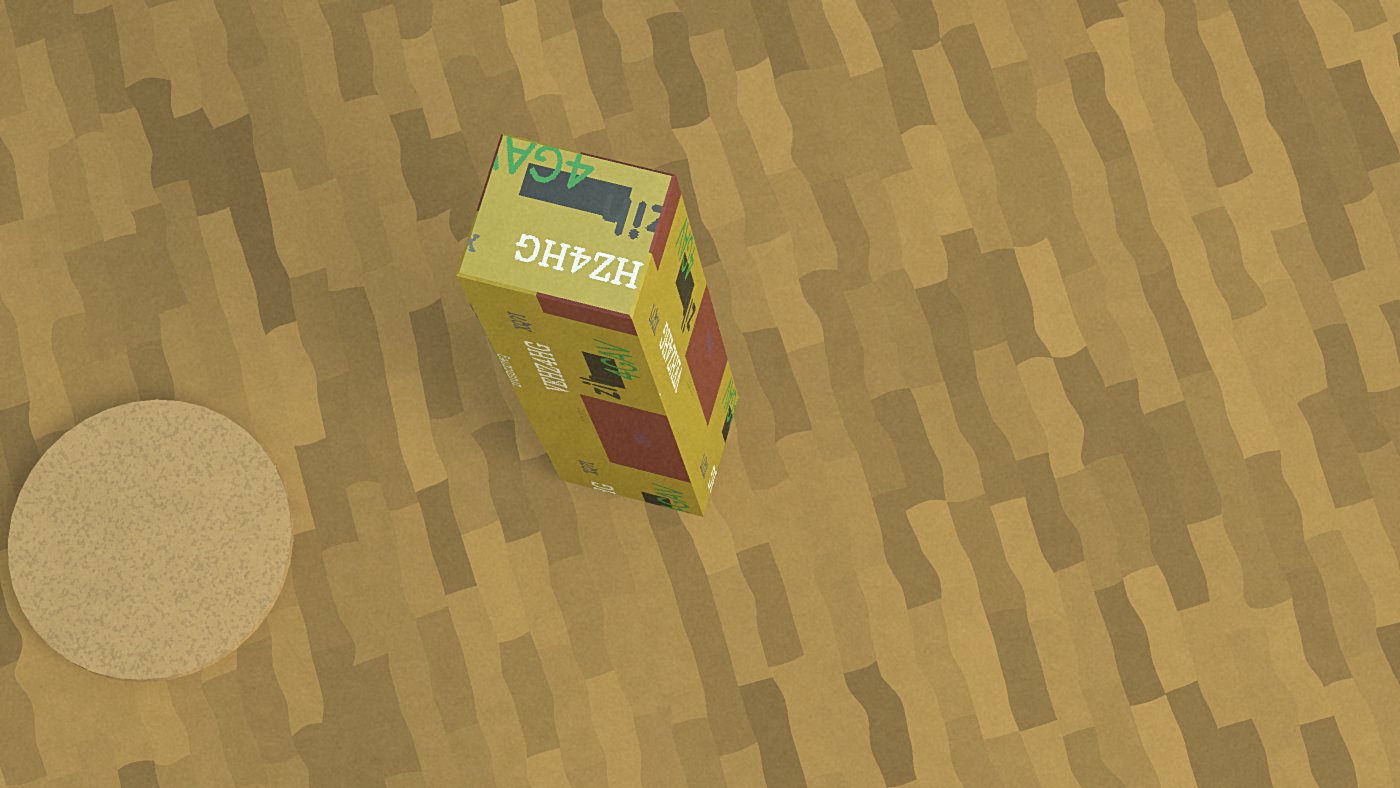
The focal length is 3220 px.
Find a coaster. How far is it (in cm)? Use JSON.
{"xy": [150, 541], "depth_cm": 97.3}
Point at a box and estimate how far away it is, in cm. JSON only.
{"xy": [602, 321], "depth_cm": 78.8}
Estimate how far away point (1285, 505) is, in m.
0.95
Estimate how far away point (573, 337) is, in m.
0.81
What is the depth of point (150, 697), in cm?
96.3
